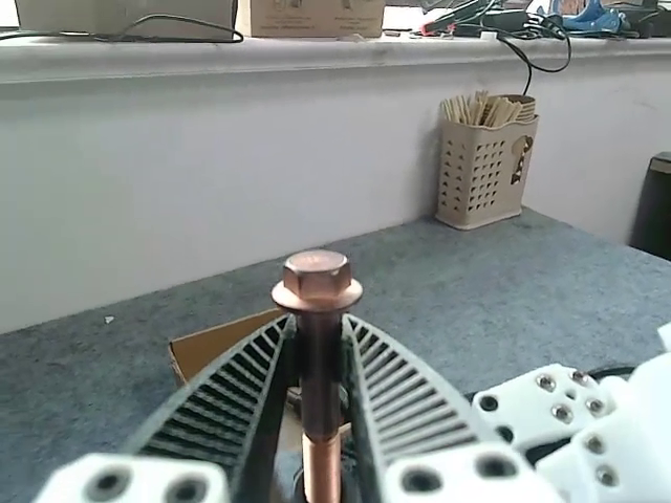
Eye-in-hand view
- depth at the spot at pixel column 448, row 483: 2.8 in
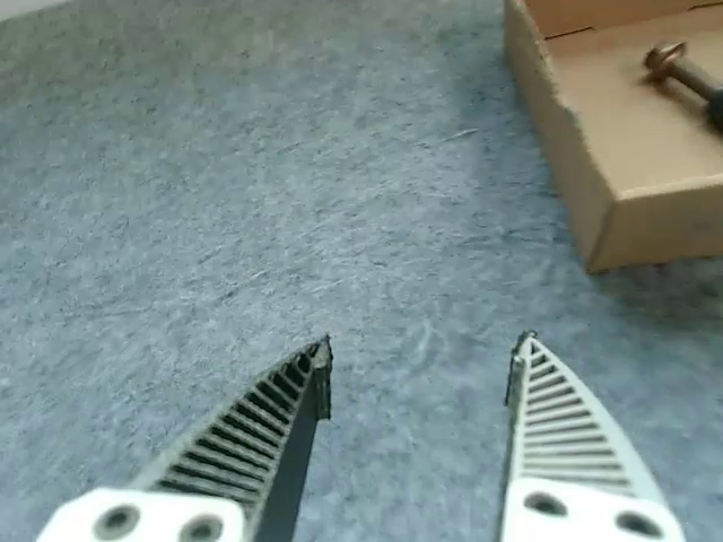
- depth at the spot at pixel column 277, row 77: 12.1 in
